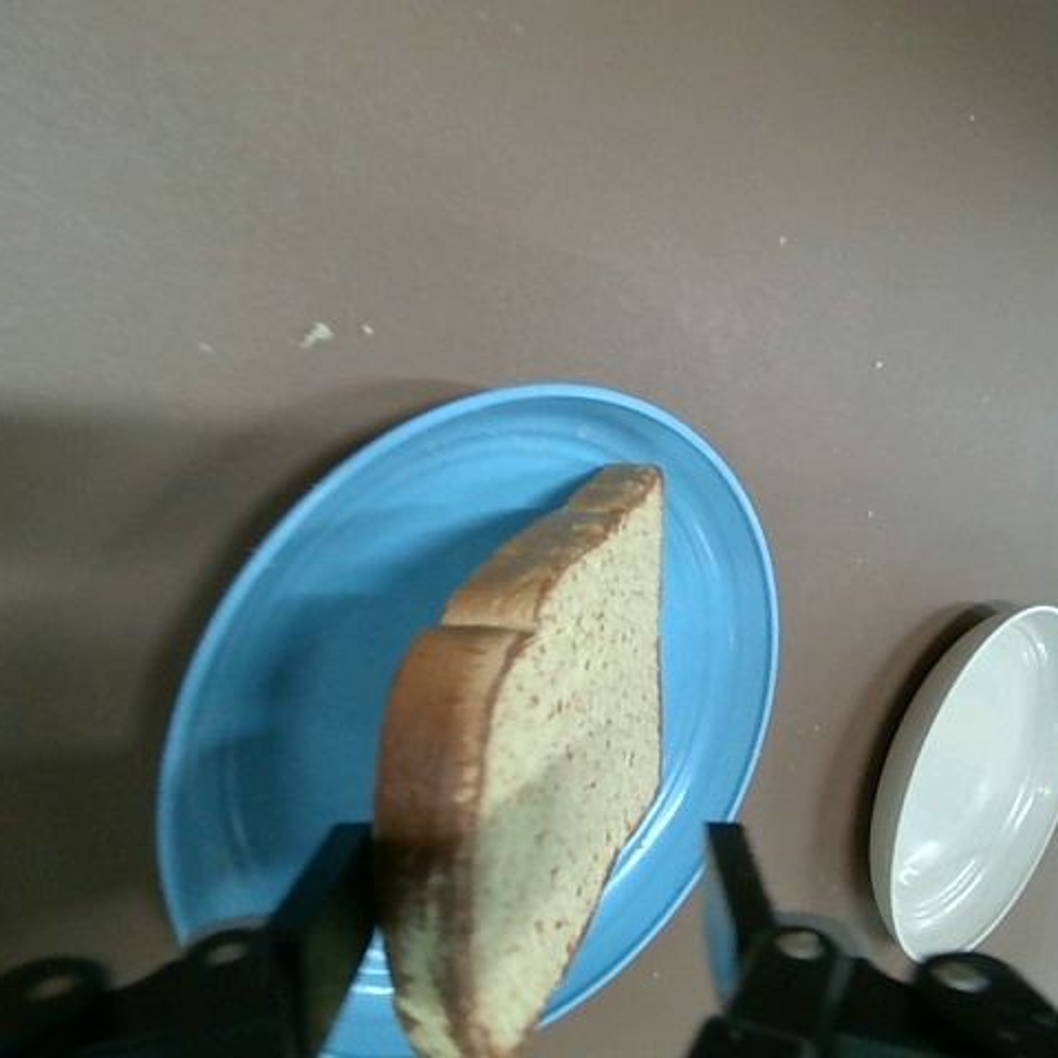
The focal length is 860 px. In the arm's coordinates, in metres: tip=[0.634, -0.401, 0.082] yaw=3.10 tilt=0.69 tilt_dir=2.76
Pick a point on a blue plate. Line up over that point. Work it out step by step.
Blue plate: pixel (300, 662)
Spot straight below the gripper: (539, 861)
Error right in the image ≈ -0.017 m
Error up in the image ≈ 0.021 m
Image right, in the arm's axes = (cos(yaw), sin(yaw)) = (cos(3.10), sin(3.10)) = (-0.999, 0.042)
Image up, in the arm's axes = (-sin(yaw), cos(yaw)) = (-0.042, -0.999)
Move = error right × image right + error up × image up = -0.017 × (-0.999, 0.042) + 0.021 × (-0.042, -0.999) = (0.016, -0.022) m
Target = tip + move = (0.634, -0.401) + (0.016, -0.022) = (0.650, -0.423) m
Distance to move = √(0.016² + (-0.022)²) = 0.027 m
Lined up already (within 0.02 m)? 0.027 ≥ 0.02, so no
